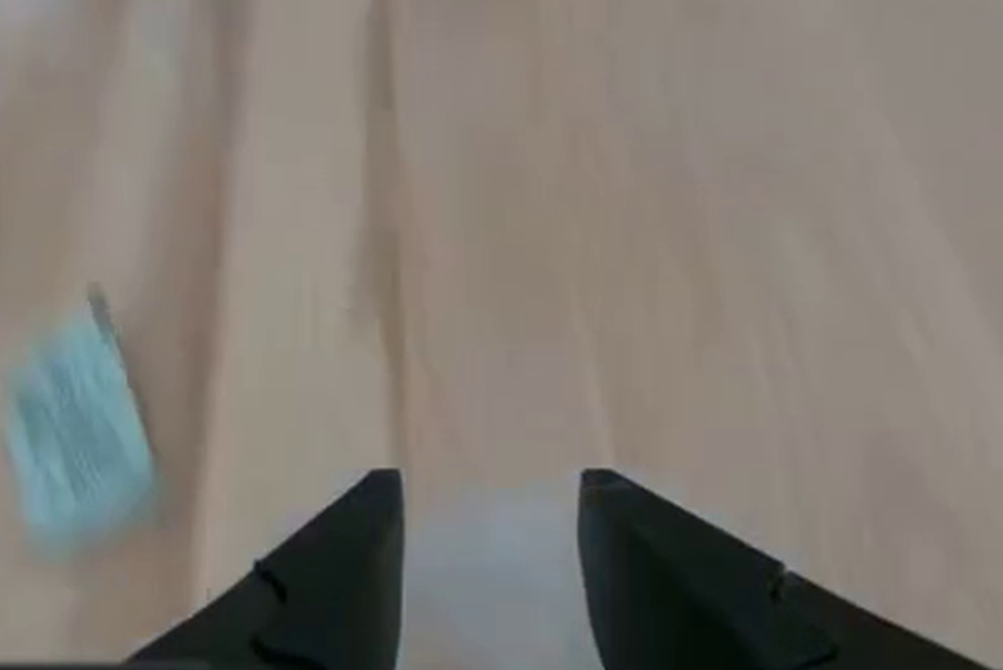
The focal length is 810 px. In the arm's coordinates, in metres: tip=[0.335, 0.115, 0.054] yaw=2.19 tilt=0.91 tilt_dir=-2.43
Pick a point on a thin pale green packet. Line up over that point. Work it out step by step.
Thin pale green packet: at (70, 412)
Going straight down, the gripper lands at: (501, 618)
Offset right in the picture ~ -0.101 m
Offset up in the picture ~ 0.051 m
Picture right, in the arm's axes = (cos(yaw), sin(yaw)) = (cos(2.19), sin(2.19)) = (-0.580, 0.814)
Picture up, in the arm's axes = (-sin(yaw), cos(yaw)) = (-0.814, -0.580)
Move = offset right * picture right + offset up * picture up = -0.101 * (-0.580, 0.814) + 0.051 * (-0.814, -0.580) = (0.017, -0.112) m
New position = tip + move = (0.335, 0.115) + (0.017, -0.112) = (0.352, 0.003) m
Distance to move = sqrt(0.017**2 + (-0.112)**2) = 0.113 m
Lined up before the move (within 0.02 m)? 0.113 >= 0.02, so no
